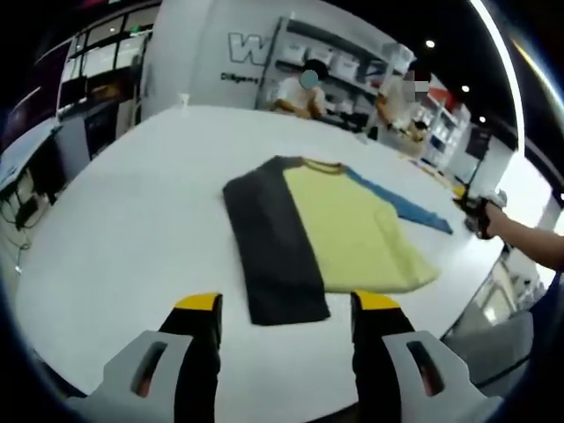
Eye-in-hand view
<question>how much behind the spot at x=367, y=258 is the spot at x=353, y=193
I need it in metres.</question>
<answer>Around 0.161 m deeper.</answer>
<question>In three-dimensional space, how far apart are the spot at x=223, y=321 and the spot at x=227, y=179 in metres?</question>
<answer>roughly 0.263 m</answer>
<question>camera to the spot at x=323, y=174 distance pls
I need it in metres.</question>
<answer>Depth: 0.471 m.</answer>
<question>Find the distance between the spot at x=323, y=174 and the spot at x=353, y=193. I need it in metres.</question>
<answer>0.093 m or so.</answer>
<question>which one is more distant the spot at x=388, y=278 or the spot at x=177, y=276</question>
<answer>The spot at x=388, y=278, I'd say.</answer>
